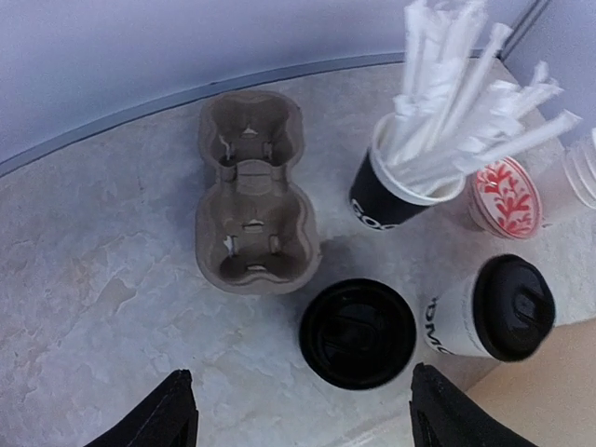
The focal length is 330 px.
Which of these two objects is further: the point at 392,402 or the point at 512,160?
the point at 512,160

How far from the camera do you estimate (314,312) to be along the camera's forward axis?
0.254m

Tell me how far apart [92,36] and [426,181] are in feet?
1.123

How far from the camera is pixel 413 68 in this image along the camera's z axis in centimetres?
20.9

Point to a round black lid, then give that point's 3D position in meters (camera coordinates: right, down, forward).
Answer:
(356, 332), at (0.046, 0.087, 0.252)

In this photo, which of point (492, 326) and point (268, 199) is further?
point (268, 199)

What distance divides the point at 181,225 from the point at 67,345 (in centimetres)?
16.7

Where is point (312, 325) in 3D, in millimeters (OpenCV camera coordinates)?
(11, 80, 251)

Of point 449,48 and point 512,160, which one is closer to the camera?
point 449,48

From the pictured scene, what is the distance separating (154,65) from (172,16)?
0.069m

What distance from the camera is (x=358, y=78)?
17.13 inches

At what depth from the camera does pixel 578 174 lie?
0.936ft

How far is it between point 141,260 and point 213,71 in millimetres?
253

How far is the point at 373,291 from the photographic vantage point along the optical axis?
0.817 feet

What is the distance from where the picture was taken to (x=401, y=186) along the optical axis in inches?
9.48

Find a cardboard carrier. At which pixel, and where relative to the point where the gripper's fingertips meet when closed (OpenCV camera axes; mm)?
(250, 196), offset (-45, -76, 202)

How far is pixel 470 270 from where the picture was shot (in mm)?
351

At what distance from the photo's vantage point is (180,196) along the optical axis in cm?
32.2

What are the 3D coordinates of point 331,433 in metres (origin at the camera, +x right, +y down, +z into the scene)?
(0.031, 0.194, 0.262)
